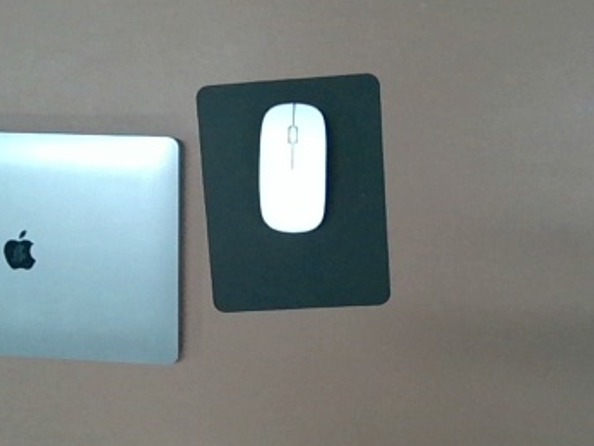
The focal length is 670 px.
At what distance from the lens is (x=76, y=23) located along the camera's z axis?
1.983ft

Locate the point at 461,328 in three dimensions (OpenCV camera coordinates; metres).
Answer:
(0.152, 0.098, 0.612)

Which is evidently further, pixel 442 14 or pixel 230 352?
pixel 230 352

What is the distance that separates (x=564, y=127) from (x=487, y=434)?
0.294 meters

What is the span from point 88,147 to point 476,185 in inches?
13.92

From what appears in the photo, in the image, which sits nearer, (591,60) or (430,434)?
(591,60)

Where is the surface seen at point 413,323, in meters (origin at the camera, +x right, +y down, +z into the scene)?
(0.108, 0.094, 0.614)

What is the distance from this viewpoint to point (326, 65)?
0.594 metres

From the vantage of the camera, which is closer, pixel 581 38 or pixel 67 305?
pixel 581 38

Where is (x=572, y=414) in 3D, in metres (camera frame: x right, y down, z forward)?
(0.258, 0.180, 0.614)

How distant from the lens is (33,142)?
61.0cm

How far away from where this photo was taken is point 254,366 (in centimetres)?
62.9

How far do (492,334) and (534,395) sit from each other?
0.072m

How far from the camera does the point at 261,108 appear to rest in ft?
1.970

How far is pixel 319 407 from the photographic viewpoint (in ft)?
2.065

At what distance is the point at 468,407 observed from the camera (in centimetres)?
62.0

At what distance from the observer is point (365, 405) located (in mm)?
626

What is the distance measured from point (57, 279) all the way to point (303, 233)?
9.28 inches

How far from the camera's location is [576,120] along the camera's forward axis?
0.584 metres

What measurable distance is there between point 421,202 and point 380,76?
11.9 centimetres

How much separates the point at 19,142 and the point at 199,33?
194 millimetres
